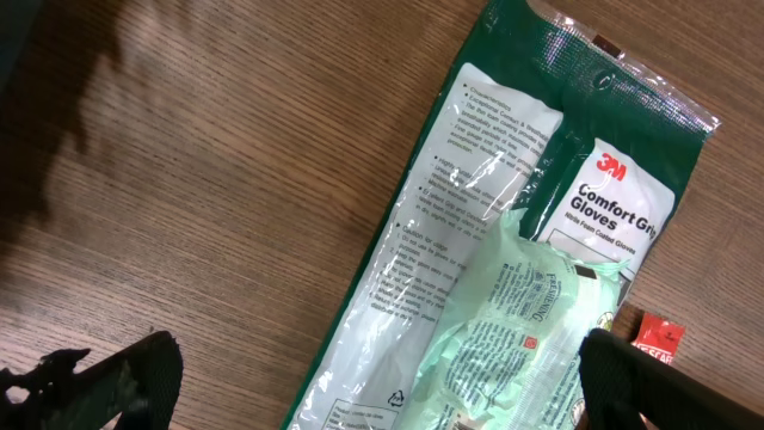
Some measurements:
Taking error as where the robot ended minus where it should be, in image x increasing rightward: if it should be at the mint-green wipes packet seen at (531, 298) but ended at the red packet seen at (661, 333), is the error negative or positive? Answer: Positive
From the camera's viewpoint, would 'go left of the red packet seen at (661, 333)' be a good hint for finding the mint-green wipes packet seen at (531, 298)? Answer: Yes
